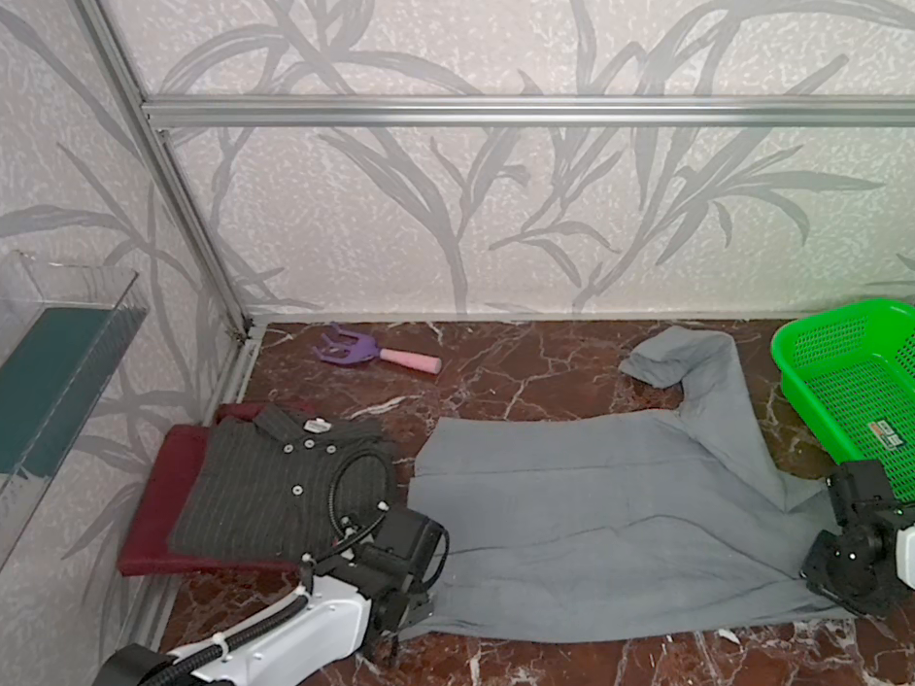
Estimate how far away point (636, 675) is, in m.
0.87
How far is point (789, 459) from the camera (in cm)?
107.0
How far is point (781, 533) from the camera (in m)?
0.97
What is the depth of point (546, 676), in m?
0.86
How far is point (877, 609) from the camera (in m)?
0.82
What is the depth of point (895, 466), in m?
1.05
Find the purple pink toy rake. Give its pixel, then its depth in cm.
(366, 351), 120.5 cm
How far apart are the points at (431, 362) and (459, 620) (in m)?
0.44
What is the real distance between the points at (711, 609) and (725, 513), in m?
0.15
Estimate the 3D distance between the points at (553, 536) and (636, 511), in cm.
12.8
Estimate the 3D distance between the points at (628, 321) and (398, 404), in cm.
42.3
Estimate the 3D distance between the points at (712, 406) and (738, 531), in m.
0.20
